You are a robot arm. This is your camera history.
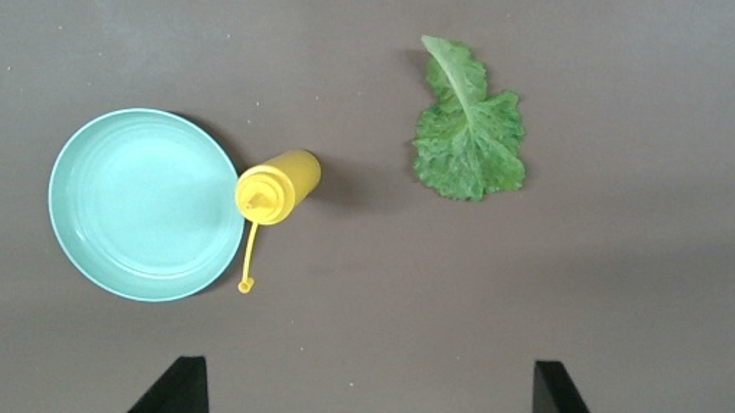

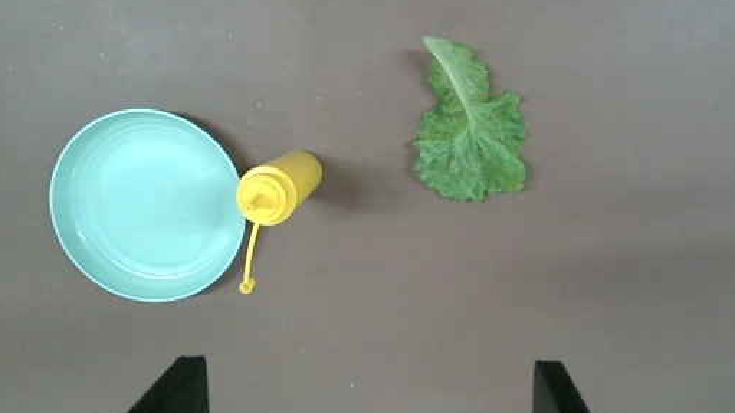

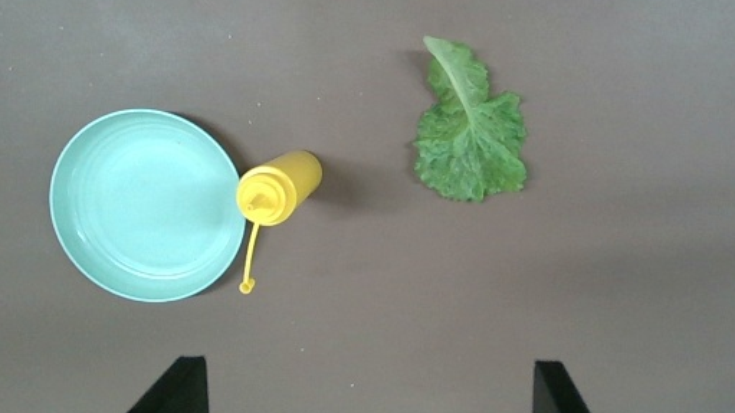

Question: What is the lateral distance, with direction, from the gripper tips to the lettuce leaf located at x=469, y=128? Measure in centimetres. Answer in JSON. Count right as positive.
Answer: {"right_cm": 7.0}

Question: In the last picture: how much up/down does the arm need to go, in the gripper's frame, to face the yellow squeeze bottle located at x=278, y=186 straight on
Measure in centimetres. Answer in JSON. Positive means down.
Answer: {"down_cm": -1.8}

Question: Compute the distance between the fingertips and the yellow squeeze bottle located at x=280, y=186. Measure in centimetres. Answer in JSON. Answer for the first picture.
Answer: {"answer_cm": 27.9}

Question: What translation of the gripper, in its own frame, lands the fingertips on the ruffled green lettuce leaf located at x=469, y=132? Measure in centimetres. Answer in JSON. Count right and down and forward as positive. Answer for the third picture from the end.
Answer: {"right_cm": 7.0, "down_cm": -5.2, "forward_cm": 38.9}

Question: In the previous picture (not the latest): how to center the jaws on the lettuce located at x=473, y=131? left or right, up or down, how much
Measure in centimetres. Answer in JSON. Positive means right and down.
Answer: {"right_cm": 7.4, "down_cm": -5.3}

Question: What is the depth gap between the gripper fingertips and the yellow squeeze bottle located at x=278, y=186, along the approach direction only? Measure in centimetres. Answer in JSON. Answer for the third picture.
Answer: {"answer_cm": 26.4}

